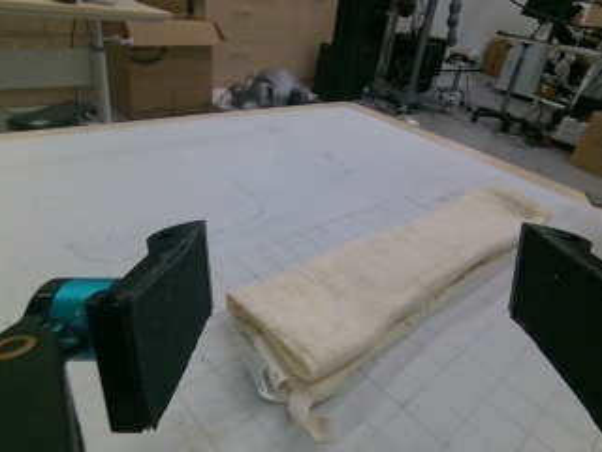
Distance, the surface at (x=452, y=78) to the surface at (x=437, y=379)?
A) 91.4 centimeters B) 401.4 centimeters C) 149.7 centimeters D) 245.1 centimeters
B)
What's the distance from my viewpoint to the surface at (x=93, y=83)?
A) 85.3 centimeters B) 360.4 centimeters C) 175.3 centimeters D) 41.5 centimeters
C)
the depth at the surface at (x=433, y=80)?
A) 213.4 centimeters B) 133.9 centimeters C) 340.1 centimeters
C)
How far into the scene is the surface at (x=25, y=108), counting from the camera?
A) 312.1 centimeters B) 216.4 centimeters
B)
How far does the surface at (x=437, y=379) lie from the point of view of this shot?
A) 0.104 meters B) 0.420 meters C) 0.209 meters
C)
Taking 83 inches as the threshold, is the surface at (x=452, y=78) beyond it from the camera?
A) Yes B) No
A)
